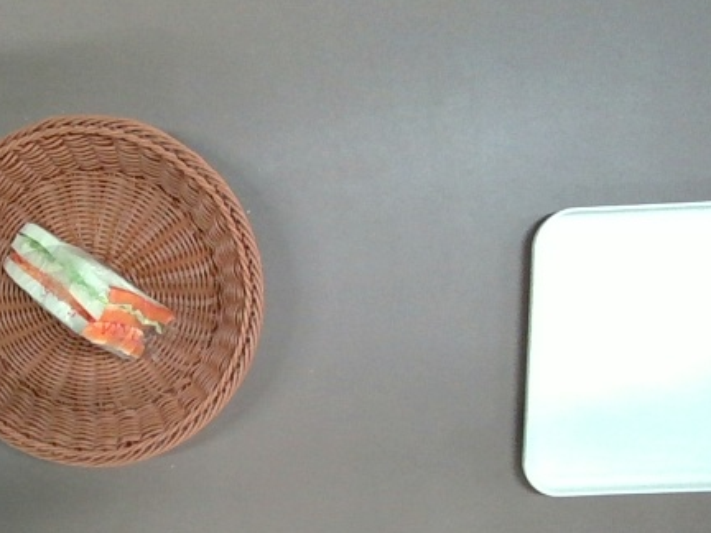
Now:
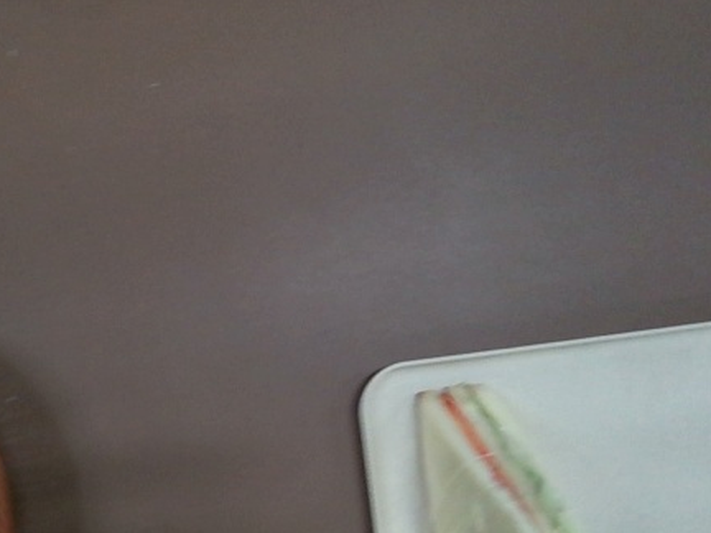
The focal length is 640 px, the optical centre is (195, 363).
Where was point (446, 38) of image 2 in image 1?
out of view
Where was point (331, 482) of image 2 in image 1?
[499, 300]
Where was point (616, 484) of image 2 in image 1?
out of view
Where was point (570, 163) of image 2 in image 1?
out of view
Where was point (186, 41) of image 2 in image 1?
out of view
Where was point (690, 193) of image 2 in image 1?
out of view
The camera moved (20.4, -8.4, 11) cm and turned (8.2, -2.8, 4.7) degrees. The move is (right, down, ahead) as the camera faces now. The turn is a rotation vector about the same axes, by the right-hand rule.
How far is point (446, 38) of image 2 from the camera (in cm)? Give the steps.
Match in image 1: out of view, so can't triangulate
Depth by eye ≈ 44.5 cm
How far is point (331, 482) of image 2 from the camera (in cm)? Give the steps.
Match in image 1: (499, 300)
Lens distortion: small
Corrected for the turn = (499, 300) rotated by (-8.2, 2.8, -4.7) degrees = (533, 365)
Shift in x = 533 − 331 = 202 px
Pixels from centre = 533 − 195 = 338 px
Depth = (focal length × move right − pixels from centre × move ahead) / shift = (640 × 20.4 − 338 × 11) / 202 = (13056 − 3718) / 202 = 9338 / 202 = 46.2 cm
